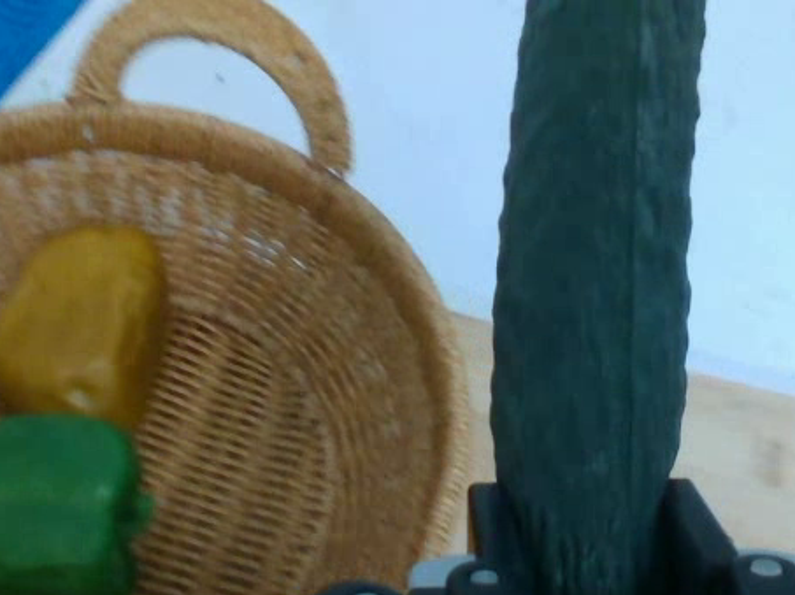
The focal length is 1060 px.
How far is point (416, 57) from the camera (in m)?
0.54
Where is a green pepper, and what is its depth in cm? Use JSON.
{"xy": [16, 516], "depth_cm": 33.9}
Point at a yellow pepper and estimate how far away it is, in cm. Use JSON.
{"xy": [79, 337], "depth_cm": 38.3}
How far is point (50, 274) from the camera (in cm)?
39.2
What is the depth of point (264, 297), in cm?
43.8
